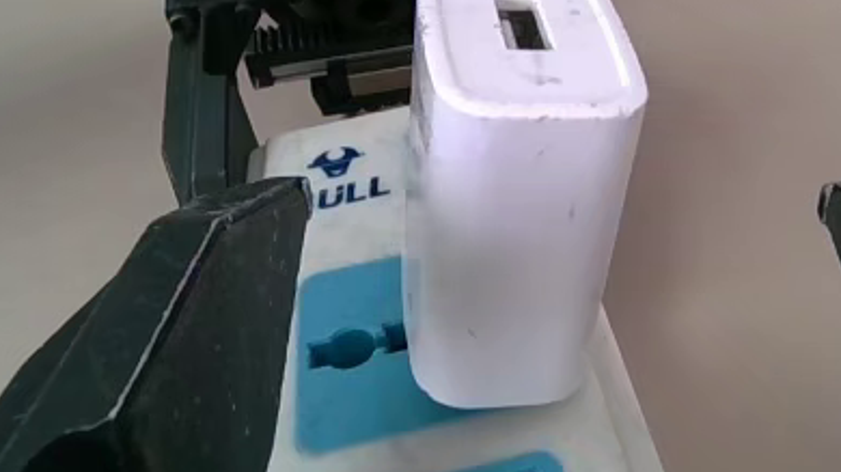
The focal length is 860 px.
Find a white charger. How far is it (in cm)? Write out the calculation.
Pixel: (525, 182)
Edges: (405, 174), (625, 186)
Apparent size = √((625 − 405)² + (186 − 174)²) = 220 px
Physical size ≈ 2.7 cm
Depth = focal length × physical size ÷ apparent size = 860 × 2.7 ÷ 220 = 10.6 cm
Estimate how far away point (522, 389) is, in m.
0.12
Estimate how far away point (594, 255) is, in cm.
10.9
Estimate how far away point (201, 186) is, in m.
0.17
